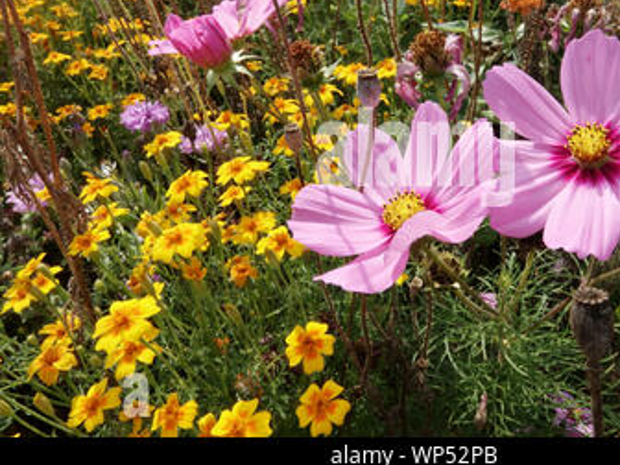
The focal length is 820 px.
The brown seed pod at (x=593, y=321) measures 1.2cm across.
The distance of the brown seed pod at (x=593, y=321) from the pink cosmos flower at (x=608, y=152) is about 5.7cm.
